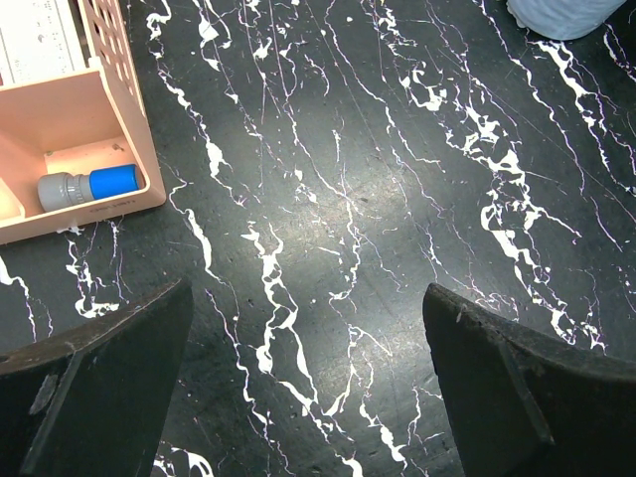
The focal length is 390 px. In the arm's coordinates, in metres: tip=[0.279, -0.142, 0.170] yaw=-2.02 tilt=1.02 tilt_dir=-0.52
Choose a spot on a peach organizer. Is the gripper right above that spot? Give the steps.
Peach organizer: pixel (78, 121)
Spot straight below the gripper: (285, 294)
Offset right in the picture ≈ -0.148 m
Offset up in the picture ≈ 0.116 m
Picture right, in the arm's axes = (cos(yaw), sin(yaw)) = (cos(-2.02), sin(-2.02)) = (-0.434, -0.901)
Picture up, in the arm's axes = (-sin(yaw), cos(yaw)) = (0.901, -0.434)
Move = offset right × picture right + offset up × picture up = -0.148 × (-0.434, -0.901) + 0.116 × (0.901, -0.434) = (0.169, 0.083) m
Goal = tip + move = (0.279, -0.142) + (0.169, 0.083) = (0.448, -0.059) m
Length of the move = √(0.169² + 0.083²) = 0.188 m
Lined up (within 0.02 m)? 0.188 ≥ 0.02, so no
